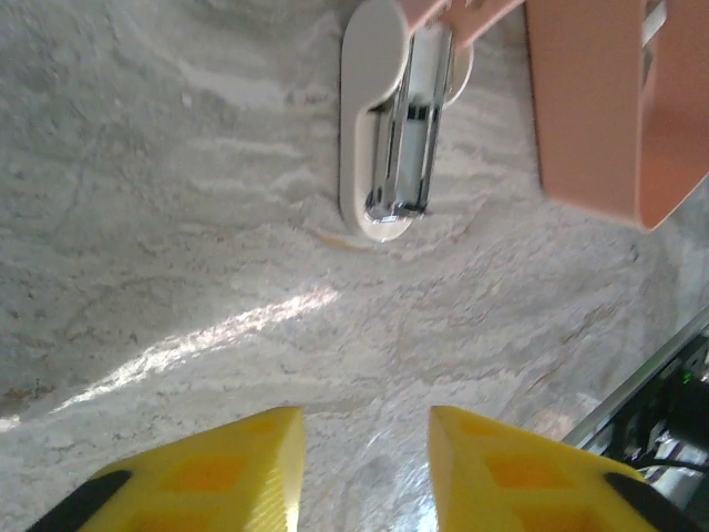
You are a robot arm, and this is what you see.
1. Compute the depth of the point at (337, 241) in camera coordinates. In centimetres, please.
13.8 cm
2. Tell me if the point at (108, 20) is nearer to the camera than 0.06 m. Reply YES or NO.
NO
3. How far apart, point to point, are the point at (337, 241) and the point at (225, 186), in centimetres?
4.0 cm
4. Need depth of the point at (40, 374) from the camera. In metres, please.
0.096 m
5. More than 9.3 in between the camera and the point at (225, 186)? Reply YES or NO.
NO
